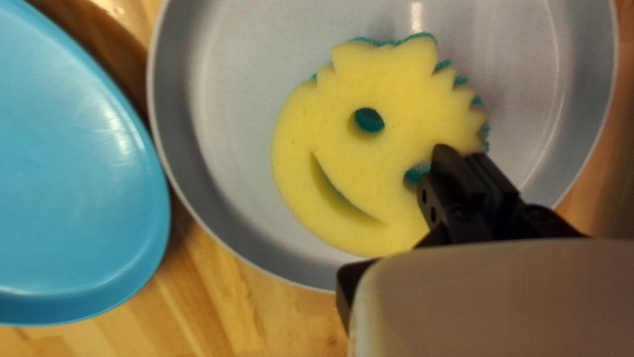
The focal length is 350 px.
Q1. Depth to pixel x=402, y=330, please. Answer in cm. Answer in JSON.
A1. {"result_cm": 6.4}

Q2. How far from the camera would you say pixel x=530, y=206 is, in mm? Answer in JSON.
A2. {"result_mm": 115}

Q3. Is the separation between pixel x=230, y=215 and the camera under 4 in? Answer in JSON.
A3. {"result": false}

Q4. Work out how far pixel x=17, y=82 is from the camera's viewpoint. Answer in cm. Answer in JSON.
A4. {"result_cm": 19.7}

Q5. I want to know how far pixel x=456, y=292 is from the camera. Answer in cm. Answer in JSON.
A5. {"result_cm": 6.9}

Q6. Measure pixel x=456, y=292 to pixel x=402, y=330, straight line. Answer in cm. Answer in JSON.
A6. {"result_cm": 1.4}

